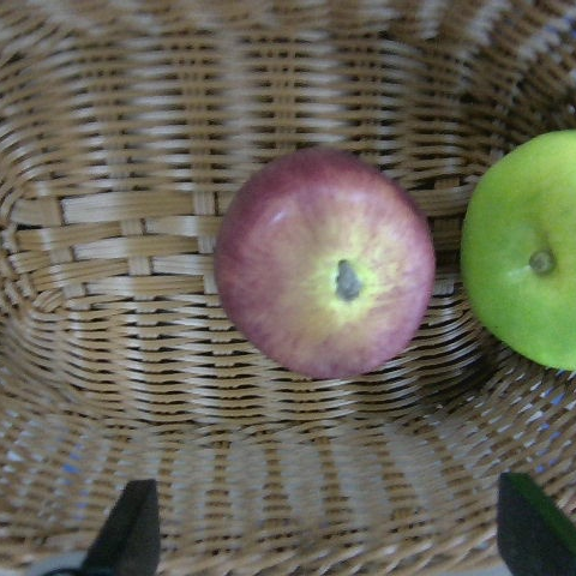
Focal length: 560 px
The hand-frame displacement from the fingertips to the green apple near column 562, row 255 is eight centimetres to the right, seven centimetres up and two centimetres forward.
